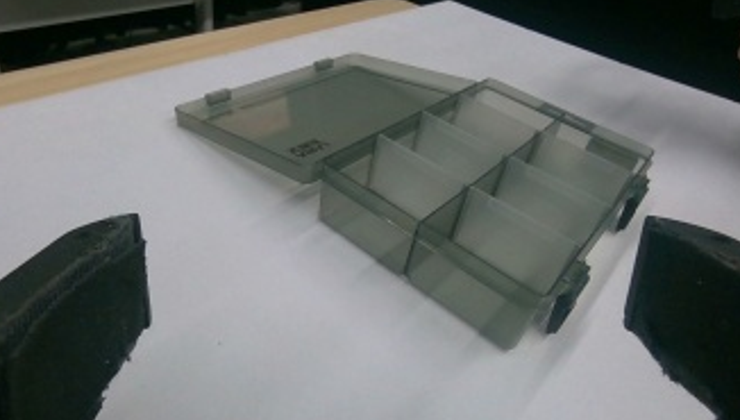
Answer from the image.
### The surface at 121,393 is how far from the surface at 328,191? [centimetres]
My estimate is 14 centimeters.

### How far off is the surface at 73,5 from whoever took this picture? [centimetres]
Close to 150 centimeters.

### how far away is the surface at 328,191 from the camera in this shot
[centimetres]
That's 27 centimeters.

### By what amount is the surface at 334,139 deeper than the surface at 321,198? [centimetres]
I'd say 7 centimeters.

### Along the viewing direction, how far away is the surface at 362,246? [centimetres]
About 27 centimeters from the camera.

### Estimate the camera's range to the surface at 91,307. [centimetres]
The surface at 91,307 sits about 6 centimeters away.

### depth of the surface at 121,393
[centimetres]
Maybe 19 centimeters.

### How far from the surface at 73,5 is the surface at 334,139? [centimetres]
159 centimeters

